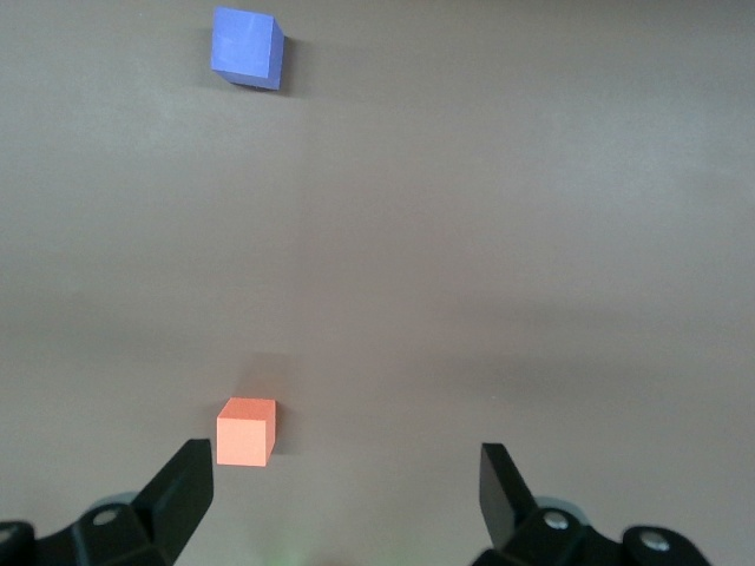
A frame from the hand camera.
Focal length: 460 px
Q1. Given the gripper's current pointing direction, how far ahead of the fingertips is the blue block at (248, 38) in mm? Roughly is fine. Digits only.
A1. 334

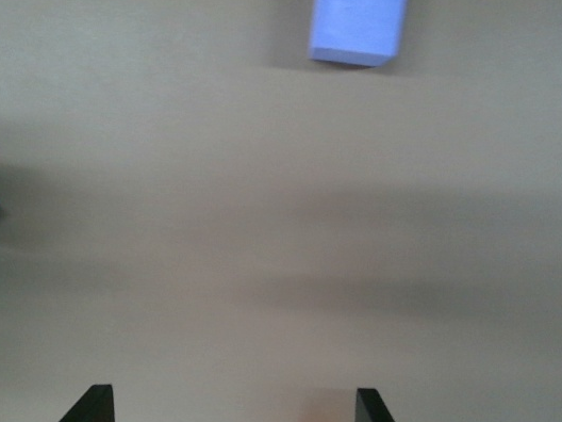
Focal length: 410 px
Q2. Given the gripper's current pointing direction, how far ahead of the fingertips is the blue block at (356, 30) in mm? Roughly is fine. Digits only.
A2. 150

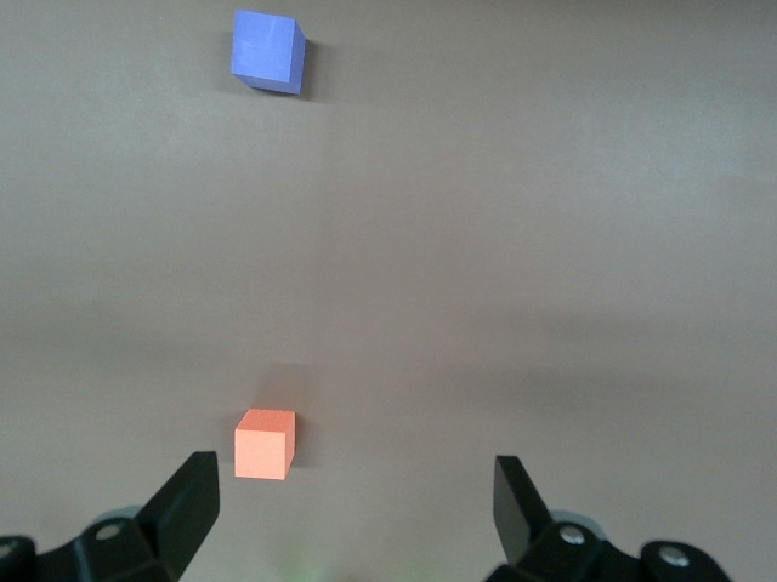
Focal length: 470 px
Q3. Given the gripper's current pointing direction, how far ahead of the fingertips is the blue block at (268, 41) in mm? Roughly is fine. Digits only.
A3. 337

